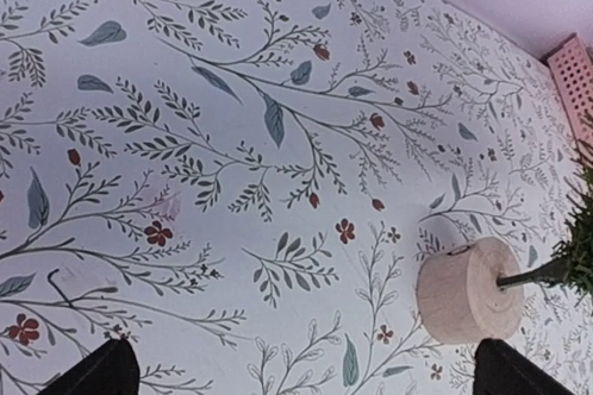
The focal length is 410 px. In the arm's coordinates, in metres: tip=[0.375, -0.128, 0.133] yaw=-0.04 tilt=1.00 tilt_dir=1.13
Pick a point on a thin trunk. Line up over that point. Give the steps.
Thin trunk: pixel (554, 271)
Going straight down, the gripper lands at: (179, 349)
Offset right in the picture ~ 0.211 m
Offset up in the picture ~ 0.040 m
Picture right, in the arm's axes = (cos(yaw), sin(yaw)) = (cos(-0.04), sin(-0.04)) = (0.999, -0.040)
Picture up, in the arm's axes = (-sin(yaw), cos(yaw)) = (0.040, 0.999)
Move = offset right * picture right + offset up * picture up = 0.211 * (0.999, -0.040) + 0.040 * (0.040, 0.999) = (0.212, 0.032) m
New position = tip + move = (0.375, -0.128) + (0.212, 0.032) = (0.587, -0.096) m
Length of the move = sqrt(0.212**2 + 0.032**2) = 0.214 m
Already lined up (within 0.02 m)? 0.214 >= 0.02, so no
